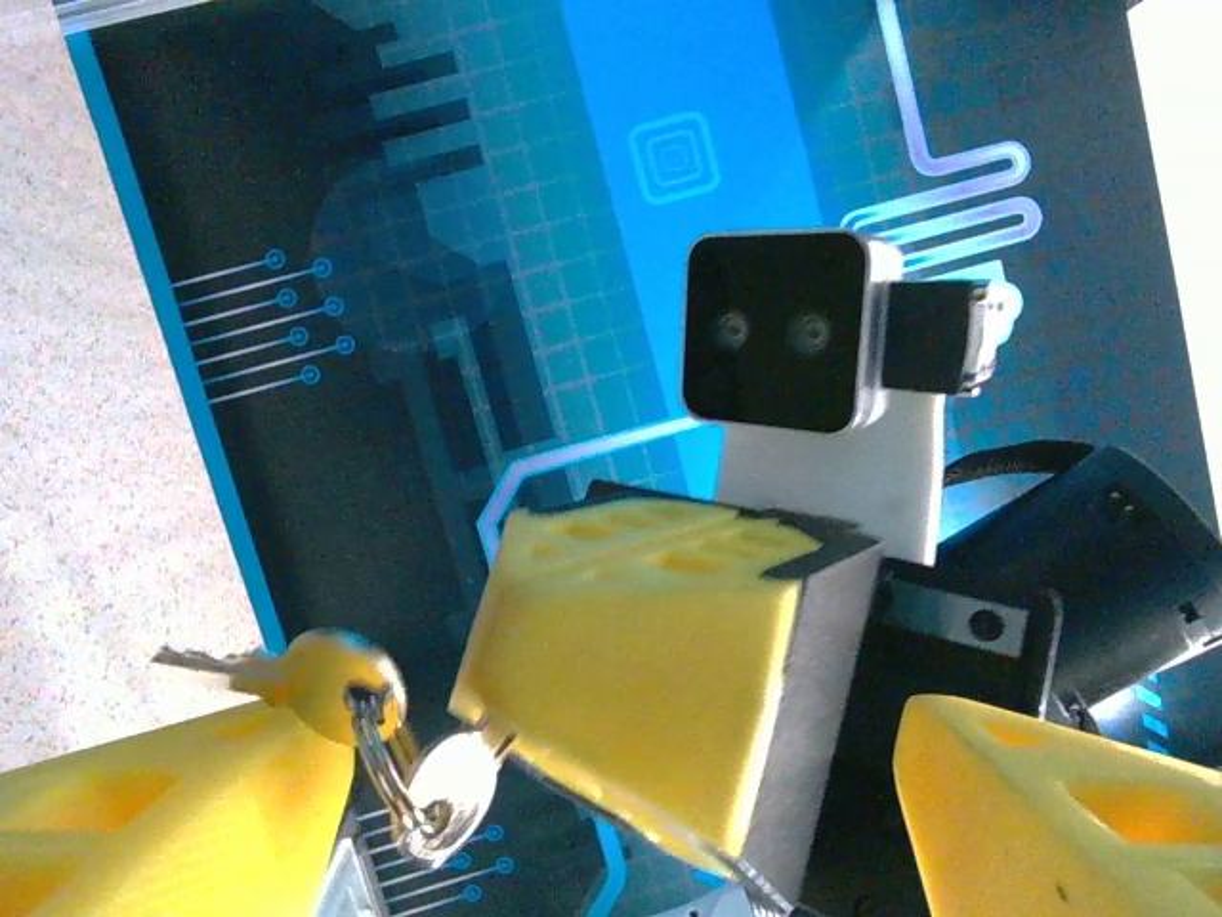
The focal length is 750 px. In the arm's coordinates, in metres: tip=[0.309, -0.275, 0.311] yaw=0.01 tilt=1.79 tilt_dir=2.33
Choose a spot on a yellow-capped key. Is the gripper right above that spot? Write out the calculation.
Yellow-capped key: pixel (335, 679)
Going straight down, the gripper lands at: (621, 730)
Offset right in the picture ≈ -0.014 m
Offset up in the picture ≈ -0.020 m (measured in the arm's xy plane; from this camera angle, the point appears above the landing spot)
Picture right, in the arm's axes = (cos(yaw), sin(yaw)) = (cos(0.01), sin(0.01)) = (1.000, 0.010)
Picture up, in the arm's axes = (-sin(yaw), cos(yaw)) = (-0.010, 1.000)
Move = offset right * picture right + offset up * picture up = -0.014 * (1.000, 0.010) + (-0.020) * (-0.010, 1.000) = (-0.014, -0.020) m
Target = tip + move = (0.309, -0.275) + (-0.014, -0.020) = (0.295, -0.295) m
Distance to move = sqrt((-0.014)^2 + (-0.020)^2) = 0.024 m
Lined up (within 0.02 m)? 0.024 >= 0.02, so no
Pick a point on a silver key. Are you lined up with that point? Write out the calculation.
Silver key: pixel (449, 784)
Going straight down, the gripper lands at: (621, 730)
Offset right in the picture ≈ 0.000 m
Offset up in the picture ≈ -0.004 m
Picture right, in the arm's axes = (cos(yaw), sin(yaw)) = (cos(0.01), sin(0.01)) = (1.000, 0.010)
Picture up, in the arm's axes = (-sin(yaw), cos(yaw)) = (-0.010, 1.000)
Move = offset right * picture right + offset up * picture up = 0.000 * (1.000, 0.010) + (-0.004) * (-0.010, 1.000) = (0.000, -0.004) m
Target = tip + move = (0.309, -0.275) + (0.000, -0.004) = (0.309, -0.279) m
Distance to move = sqrt(0.000^2 + (-0.004)^2) = 0.004 m
Lined up (within 0.02 m)? 0.004 < 0.02, so yes
